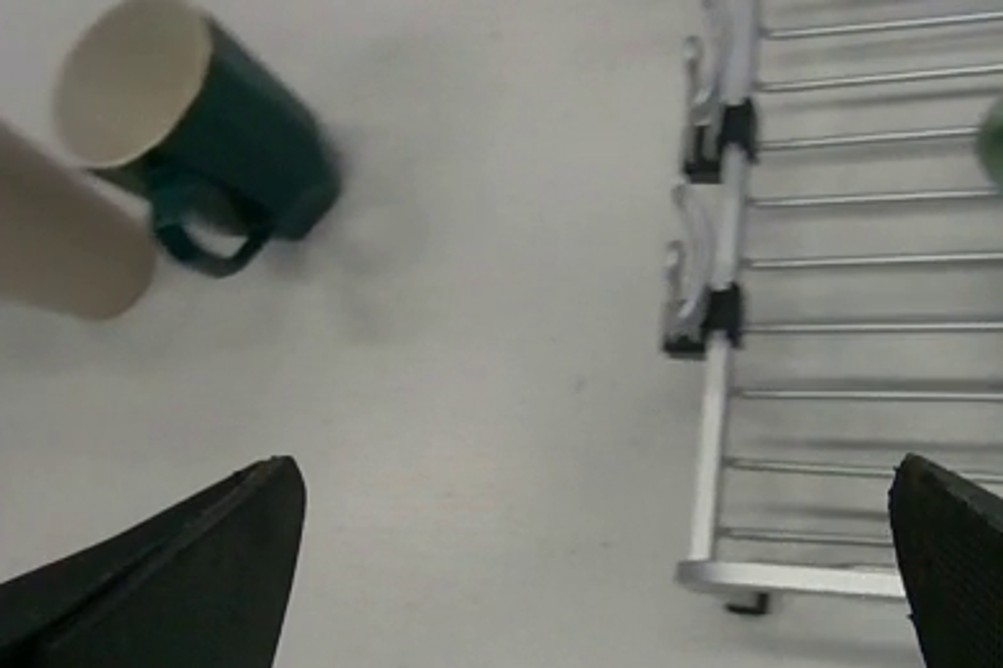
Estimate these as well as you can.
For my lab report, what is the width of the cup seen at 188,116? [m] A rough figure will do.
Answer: 0.07
